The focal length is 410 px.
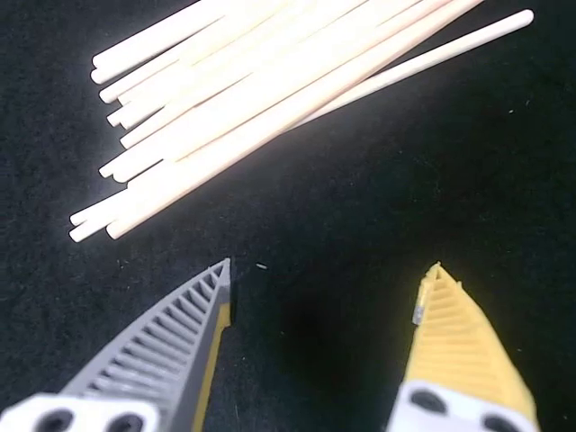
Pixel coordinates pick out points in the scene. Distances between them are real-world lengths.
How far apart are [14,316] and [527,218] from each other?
194mm

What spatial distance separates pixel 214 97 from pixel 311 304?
0.291ft

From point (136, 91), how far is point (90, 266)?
0.074 meters

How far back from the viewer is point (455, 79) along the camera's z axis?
16.6 centimetres

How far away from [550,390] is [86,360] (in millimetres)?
159

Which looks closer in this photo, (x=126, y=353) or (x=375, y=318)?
(x=126, y=353)

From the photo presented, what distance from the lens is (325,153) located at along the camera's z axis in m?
0.163

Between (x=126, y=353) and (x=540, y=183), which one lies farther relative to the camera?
(x=540, y=183)

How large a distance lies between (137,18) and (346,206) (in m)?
0.128

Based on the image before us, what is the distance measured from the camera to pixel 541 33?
168mm

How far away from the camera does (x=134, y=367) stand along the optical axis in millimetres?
87

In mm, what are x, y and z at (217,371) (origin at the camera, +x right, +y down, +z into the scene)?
(-21, 57, 145)

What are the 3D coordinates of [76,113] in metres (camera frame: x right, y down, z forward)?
(-0.086, -0.042, 0.177)

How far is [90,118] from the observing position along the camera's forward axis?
0.576 feet

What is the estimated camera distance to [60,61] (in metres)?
0.185

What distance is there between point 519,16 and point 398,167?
0.084 meters

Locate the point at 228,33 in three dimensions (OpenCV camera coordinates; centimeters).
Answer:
(-2.0, -7.3, 16.8)

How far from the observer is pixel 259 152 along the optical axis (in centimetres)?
16.6

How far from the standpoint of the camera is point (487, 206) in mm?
150

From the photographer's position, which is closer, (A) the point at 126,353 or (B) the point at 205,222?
(A) the point at 126,353

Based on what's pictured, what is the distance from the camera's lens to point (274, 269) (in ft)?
0.500
